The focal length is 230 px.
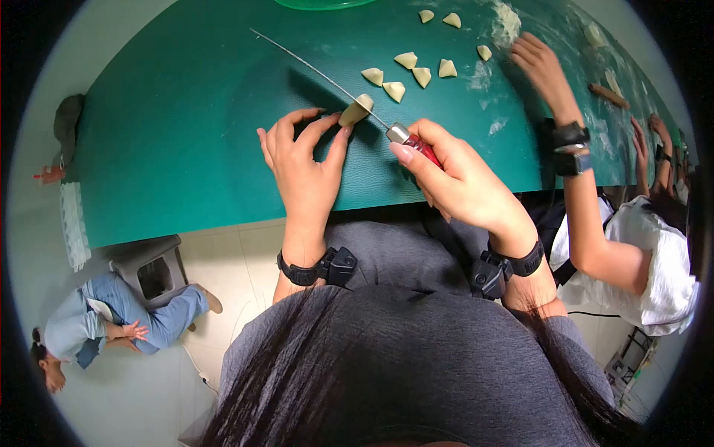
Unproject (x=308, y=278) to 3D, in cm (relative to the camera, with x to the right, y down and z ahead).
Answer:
(-6.3, 7.3, 29.6)

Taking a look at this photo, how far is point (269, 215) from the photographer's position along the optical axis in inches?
11.56

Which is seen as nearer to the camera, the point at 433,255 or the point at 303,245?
the point at 303,245

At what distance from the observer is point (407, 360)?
168mm

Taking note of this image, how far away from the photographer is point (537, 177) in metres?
0.276

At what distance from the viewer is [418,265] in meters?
0.322

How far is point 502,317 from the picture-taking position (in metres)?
0.183

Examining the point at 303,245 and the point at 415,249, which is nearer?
the point at 303,245

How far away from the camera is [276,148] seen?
0.783 feet

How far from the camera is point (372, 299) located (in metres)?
0.232

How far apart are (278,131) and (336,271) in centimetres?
18.8

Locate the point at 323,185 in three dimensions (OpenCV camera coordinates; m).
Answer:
(-0.035, -0.042, 0.246)

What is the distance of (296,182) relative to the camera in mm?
236

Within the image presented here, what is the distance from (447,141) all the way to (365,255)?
9.07 inches

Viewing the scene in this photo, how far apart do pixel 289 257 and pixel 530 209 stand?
538 mm

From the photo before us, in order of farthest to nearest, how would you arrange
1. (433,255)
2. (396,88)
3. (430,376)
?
(433,255) > (396,88) > (430,376)

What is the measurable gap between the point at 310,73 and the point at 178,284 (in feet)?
4.329

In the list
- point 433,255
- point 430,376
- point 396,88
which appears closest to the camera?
point 430,376

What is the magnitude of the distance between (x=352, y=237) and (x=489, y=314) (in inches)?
9.89

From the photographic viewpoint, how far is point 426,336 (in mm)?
190

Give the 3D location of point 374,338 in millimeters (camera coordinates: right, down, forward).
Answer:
(16, 103, 188)

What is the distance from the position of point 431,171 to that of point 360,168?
12.3 cm
